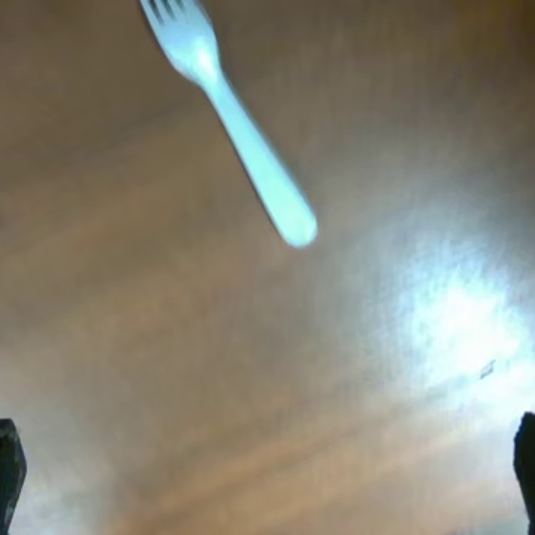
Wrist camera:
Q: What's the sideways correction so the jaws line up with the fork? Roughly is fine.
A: Left 39 millimetres
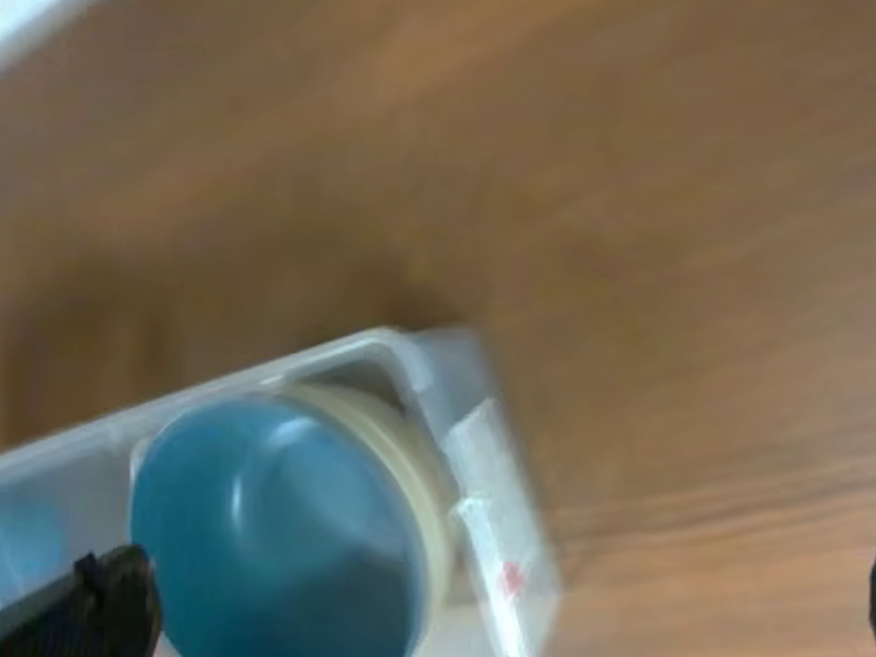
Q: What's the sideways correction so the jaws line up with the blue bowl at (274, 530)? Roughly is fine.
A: Left 127 millimetres
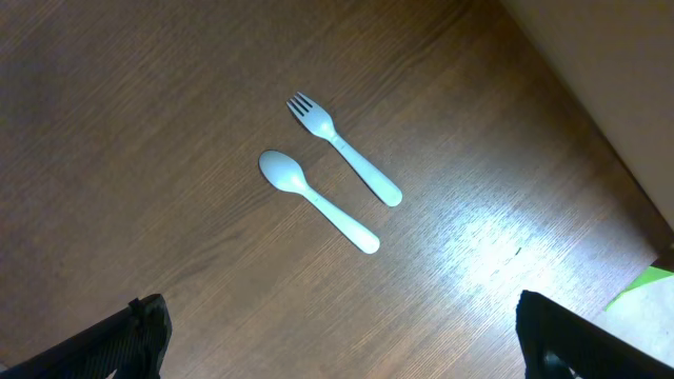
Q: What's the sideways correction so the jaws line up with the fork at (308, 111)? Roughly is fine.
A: Left 29 millimetres
